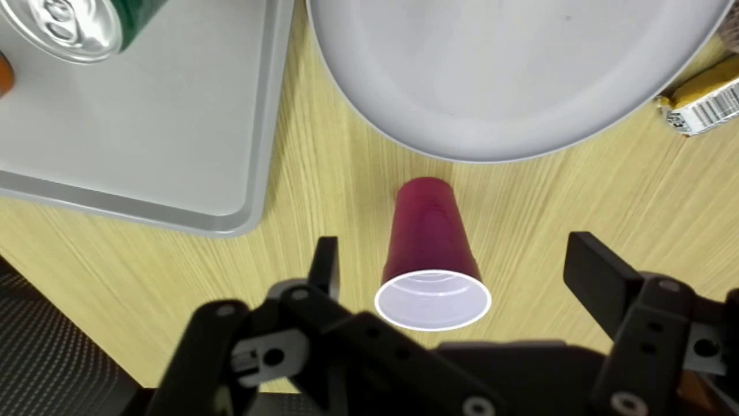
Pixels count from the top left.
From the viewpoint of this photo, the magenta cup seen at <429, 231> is 34.5cm away.
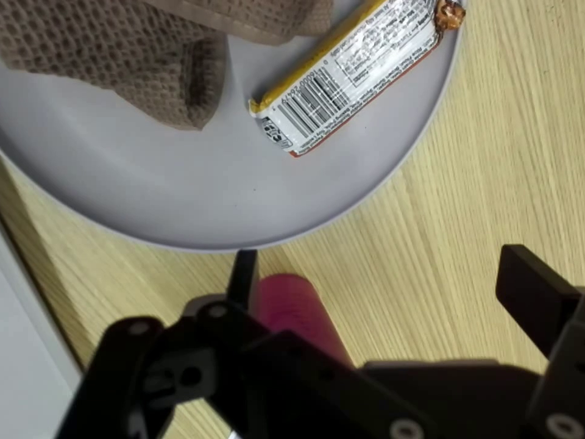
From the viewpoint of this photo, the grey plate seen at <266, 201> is 29.1cm away.
